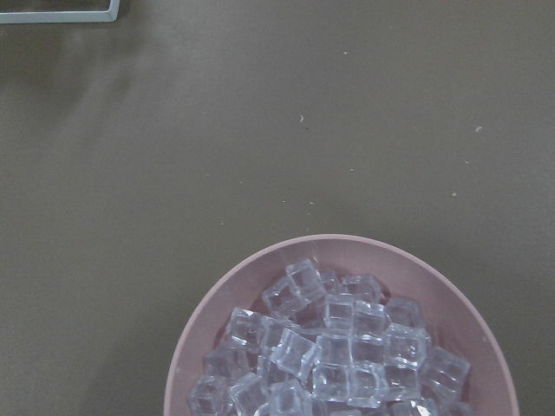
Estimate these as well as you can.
Operator: How far does point (8, 63) lie from the point of view of this shot?
Options: 10.3 inches | 16.2 inches
Robot: 16.2 inches
Operator: Say how far point (25, 48) is from point (8, 63).
Options: 0.9 inches | 1.5 inches
Robot: 0.9 inches
Operator: What's the distance to point (25, 48) from the camera position?
Options: 25.8 inches | 16.4 inches
Robot: 16.4 inches
Operator: Let me know the depth of point (210, 293).
Options: 17.7 inches | 9.6 inches
Robot: 9.6 inches
Operator: Between point (377, 403) and point (540, 34), which is at greater depth?
Options: point (377, 403) | point (540, 34)
Robot: point (540, 34)
Operator: Distance of point (15, 128) from the lens?
Options: 10.2 inches | 15.3 inches
Robot: 15.3 inches
Operator: What's the 3D distance point (520, 126) to point (210, 293)?
Options: 12.7 inches | 7.6 inches | 4.5 inches | 2.7 inches
Robot: 12.7 inches
Operator: Give me the depth of point (520, 126).
Options: 9.9 inches | 14.7 inches
Robot: 14.7 inches
